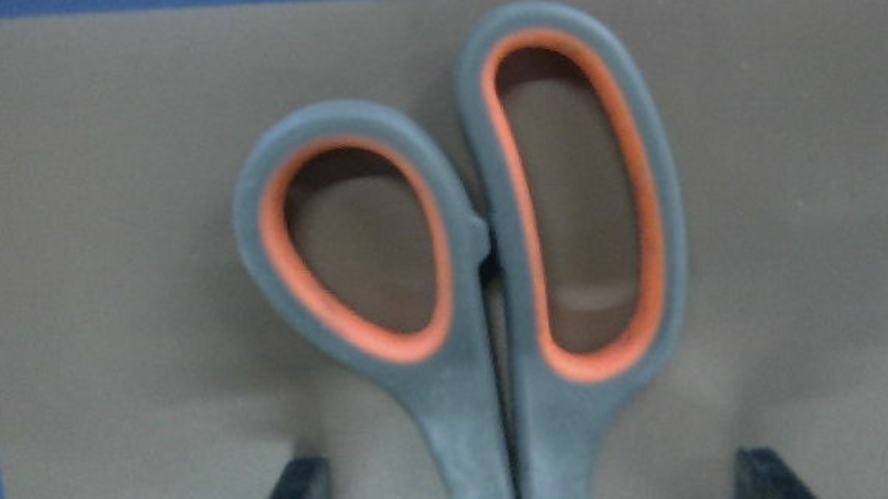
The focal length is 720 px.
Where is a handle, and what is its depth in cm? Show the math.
Position in the image: (569, 393)
Opposite edges: (505, 292), (684, 265)
Span in the image = √((684 − 505)² + (292 − 265)²) = 181 px
True span ≈ 3.6 cm
Distance = focal length × true span / span in the image = 720 × 3.6 / 181 = 14.3 cm
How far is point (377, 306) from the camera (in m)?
0.14
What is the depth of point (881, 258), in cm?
14.4
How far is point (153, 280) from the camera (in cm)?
13.6
